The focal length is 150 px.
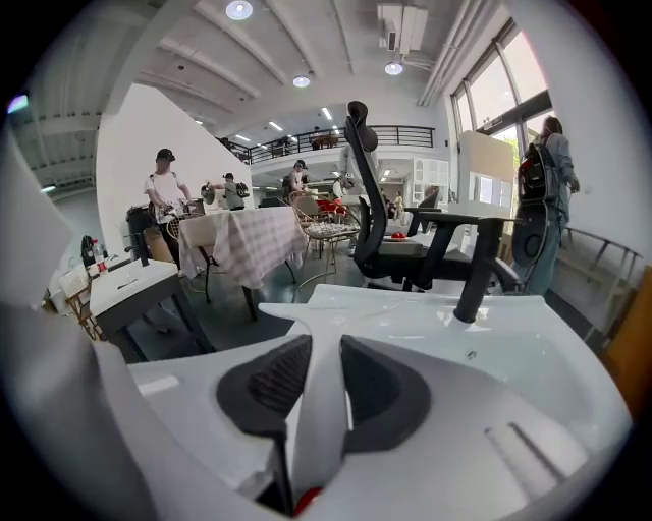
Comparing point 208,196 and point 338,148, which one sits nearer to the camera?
point 208,196

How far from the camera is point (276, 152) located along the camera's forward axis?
5.084 metres

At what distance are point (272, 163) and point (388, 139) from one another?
428.3 cm

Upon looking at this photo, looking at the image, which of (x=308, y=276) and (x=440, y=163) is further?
(x=440, y=163)

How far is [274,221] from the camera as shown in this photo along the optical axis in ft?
3.080

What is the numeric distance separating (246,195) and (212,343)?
3.624 m

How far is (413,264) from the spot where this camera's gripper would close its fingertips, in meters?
0.562

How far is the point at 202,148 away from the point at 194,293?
3.345 m

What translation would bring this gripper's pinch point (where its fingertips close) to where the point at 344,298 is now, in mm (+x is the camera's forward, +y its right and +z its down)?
(199, 43, 26)

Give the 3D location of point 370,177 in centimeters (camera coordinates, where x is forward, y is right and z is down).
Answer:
(53.4, 16.5, -31.4)

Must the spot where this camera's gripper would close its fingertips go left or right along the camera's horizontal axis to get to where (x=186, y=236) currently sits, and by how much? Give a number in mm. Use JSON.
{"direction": "left", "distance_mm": 941}

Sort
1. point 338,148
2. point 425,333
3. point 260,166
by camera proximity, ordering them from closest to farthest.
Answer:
1. point 425,333
2. point 338,148
3. point 260,166

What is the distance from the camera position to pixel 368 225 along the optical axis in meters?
0.740

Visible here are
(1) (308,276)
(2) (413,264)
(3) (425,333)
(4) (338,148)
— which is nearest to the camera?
(3) (425,333)

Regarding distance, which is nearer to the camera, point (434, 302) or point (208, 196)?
point (434, 302)

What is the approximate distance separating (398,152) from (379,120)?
1.350 metres

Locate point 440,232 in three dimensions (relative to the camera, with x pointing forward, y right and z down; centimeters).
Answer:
(43.3, 37.1, -8.9)

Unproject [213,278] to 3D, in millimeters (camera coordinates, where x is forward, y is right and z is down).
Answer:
(1426, -1221, 201)

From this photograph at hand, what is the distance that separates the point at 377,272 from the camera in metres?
0.641

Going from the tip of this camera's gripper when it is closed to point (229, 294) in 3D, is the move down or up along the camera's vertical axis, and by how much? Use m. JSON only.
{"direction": "down", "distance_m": 0.244}

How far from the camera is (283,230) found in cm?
104.3

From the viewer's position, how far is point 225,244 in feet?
2.101

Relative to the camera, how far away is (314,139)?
484.4cm

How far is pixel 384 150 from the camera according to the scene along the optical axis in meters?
4.280

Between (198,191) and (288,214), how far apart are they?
2944mm

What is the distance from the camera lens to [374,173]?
55.5 cm

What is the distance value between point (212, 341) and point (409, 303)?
3.307 ft
